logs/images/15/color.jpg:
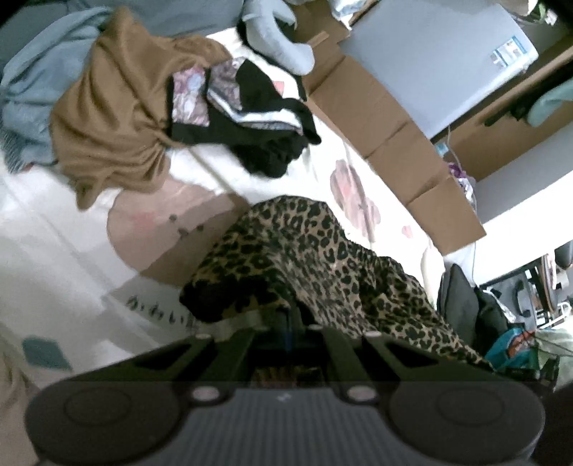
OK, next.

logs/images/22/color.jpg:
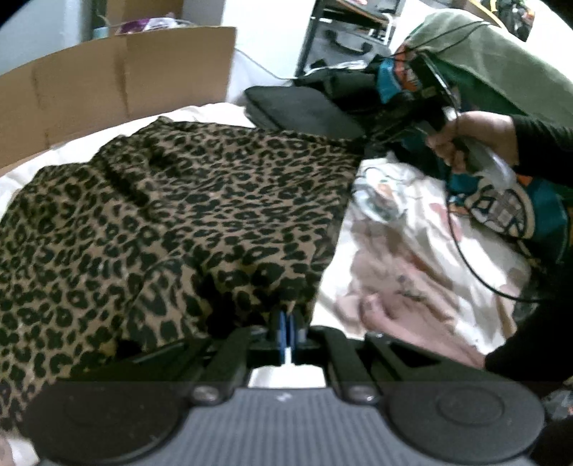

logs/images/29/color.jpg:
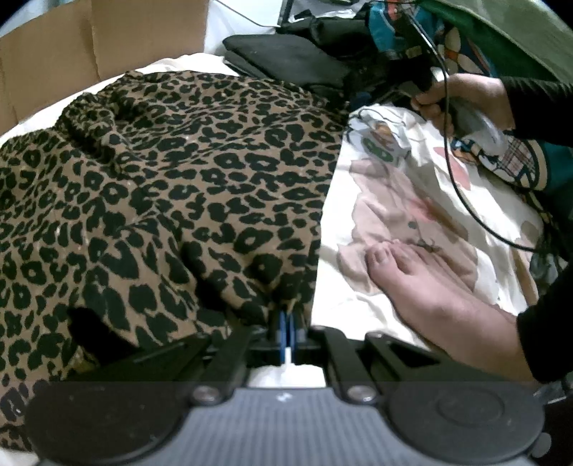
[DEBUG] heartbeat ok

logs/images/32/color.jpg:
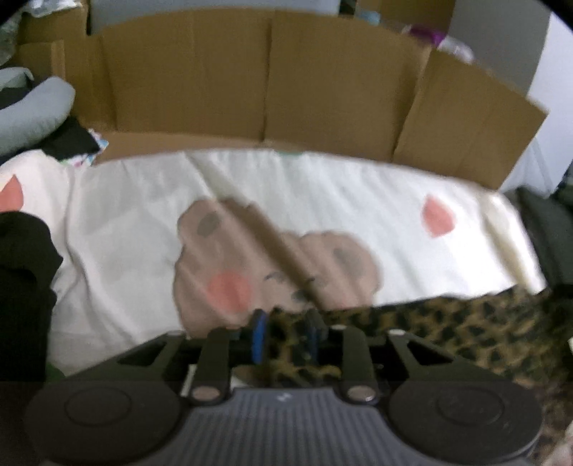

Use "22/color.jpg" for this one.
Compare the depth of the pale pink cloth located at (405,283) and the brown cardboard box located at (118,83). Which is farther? The brown cardboard box.
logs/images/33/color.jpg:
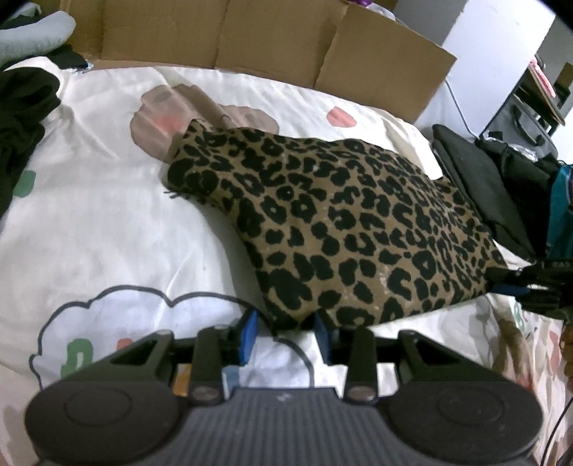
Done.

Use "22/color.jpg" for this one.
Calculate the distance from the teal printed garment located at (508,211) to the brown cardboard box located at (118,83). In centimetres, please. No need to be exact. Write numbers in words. Eighty-one centimetres.
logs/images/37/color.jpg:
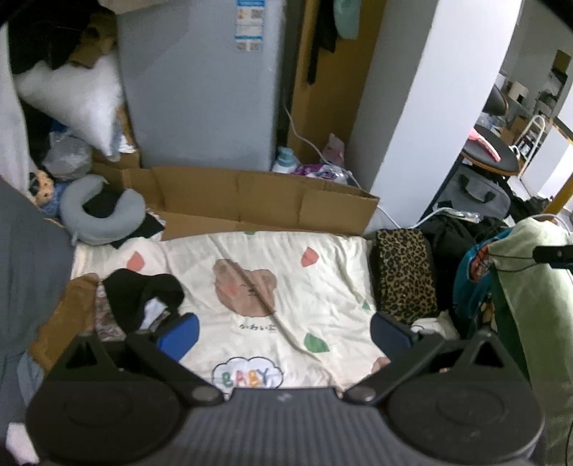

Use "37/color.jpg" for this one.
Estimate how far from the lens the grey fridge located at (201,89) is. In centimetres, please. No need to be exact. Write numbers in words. Fifty-nine centimetres.
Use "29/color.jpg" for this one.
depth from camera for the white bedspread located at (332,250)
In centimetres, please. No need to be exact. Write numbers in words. Twenty-four centimetres.
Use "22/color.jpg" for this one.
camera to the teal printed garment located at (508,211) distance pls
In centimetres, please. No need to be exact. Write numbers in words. Thirty-six centimetres.
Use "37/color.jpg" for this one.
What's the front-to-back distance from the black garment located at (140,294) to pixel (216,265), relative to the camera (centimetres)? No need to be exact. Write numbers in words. Eighteen centimetres.
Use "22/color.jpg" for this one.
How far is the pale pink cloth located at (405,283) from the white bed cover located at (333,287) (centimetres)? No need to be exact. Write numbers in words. Ten centimetres.
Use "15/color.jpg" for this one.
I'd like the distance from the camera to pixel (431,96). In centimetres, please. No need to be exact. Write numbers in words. Fifty-nine centimetres.
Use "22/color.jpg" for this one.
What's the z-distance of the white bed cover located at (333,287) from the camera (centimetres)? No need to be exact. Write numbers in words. Twenty-nine centimetres.
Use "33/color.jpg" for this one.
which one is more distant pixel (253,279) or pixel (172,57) Pixel (172,57).
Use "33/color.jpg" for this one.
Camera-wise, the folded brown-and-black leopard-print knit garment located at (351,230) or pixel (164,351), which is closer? Pixel (164,351).
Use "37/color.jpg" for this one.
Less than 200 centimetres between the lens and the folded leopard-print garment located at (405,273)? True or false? True.
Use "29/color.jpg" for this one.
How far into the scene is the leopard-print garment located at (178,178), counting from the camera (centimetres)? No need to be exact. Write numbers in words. Twenty-two centimetres.
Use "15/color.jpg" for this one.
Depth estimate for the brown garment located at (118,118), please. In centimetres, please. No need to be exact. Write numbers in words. Twenty-four centimetres.
